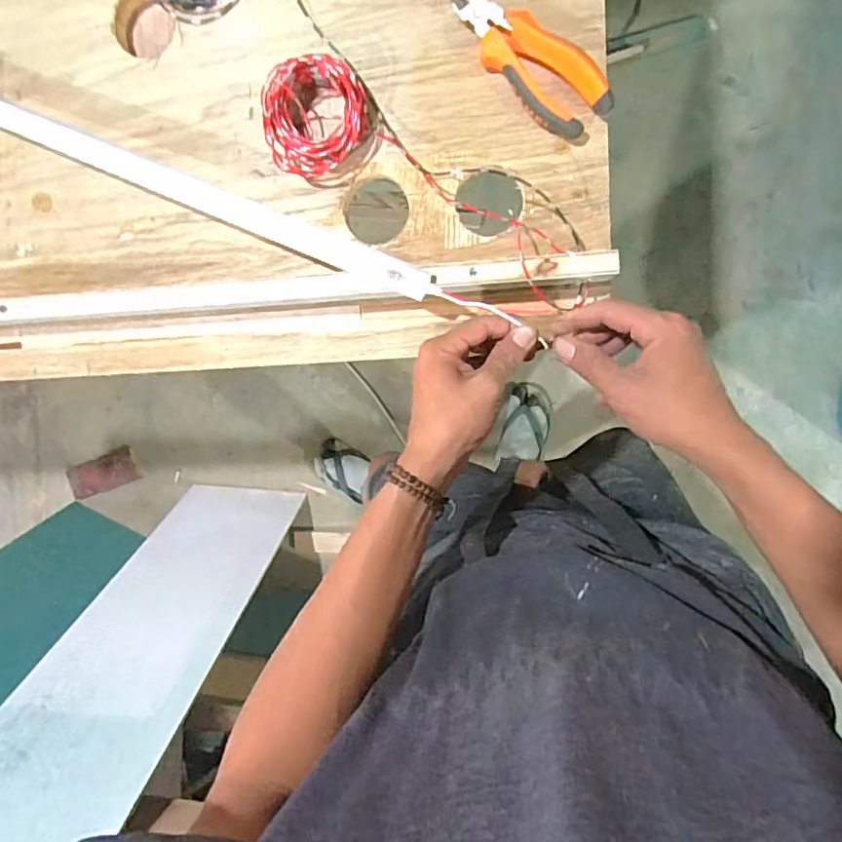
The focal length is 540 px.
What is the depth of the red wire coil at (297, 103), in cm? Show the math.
Edges: (319, 53), (318, 180)
Actual size ≈ 10.5 cm
Size in pixels = sqrt((319 - 318)^2 + (180 - 53)^2) = 127 px
Distance from the camera = focal length * actual size / size in pixels = 540 * 10.5 / 127 = 44.6 cm
